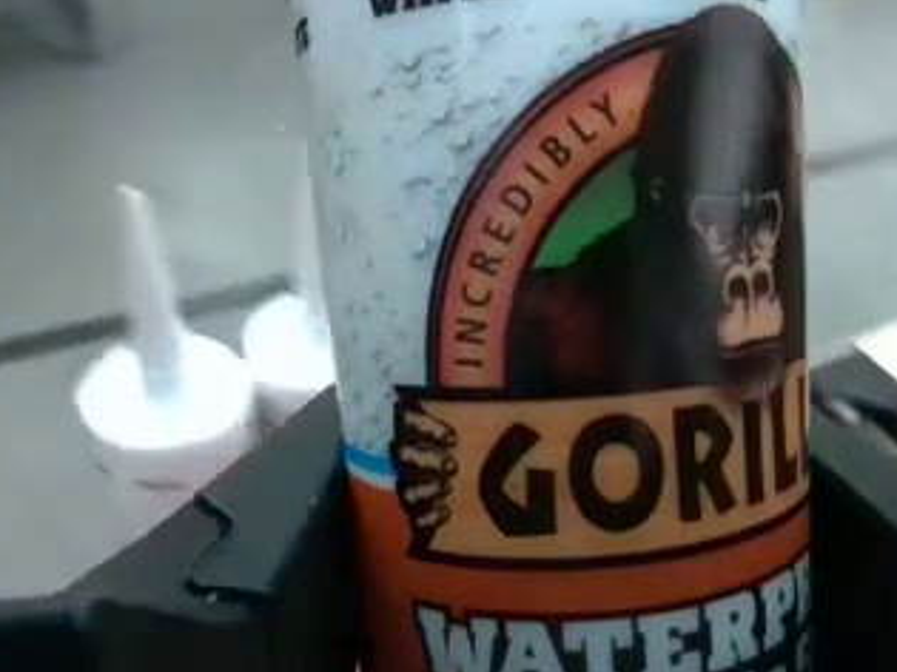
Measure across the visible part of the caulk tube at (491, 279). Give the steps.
Actual size: about 4.1 cm
Edges: (325, 283), (800, 273)
Size in pixels = sqrt((800 - 325)^2 + (283 - 273)^2) = 475 px
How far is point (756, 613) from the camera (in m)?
0.07
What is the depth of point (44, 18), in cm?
302.0
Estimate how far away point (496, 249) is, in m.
0.07
